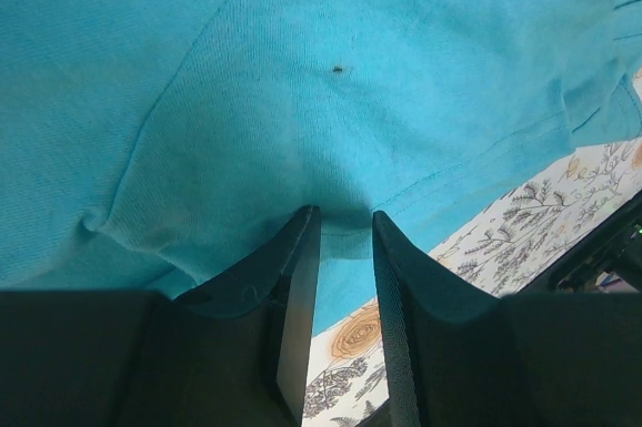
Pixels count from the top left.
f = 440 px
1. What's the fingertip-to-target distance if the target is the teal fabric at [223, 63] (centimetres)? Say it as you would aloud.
Seven centimetres.
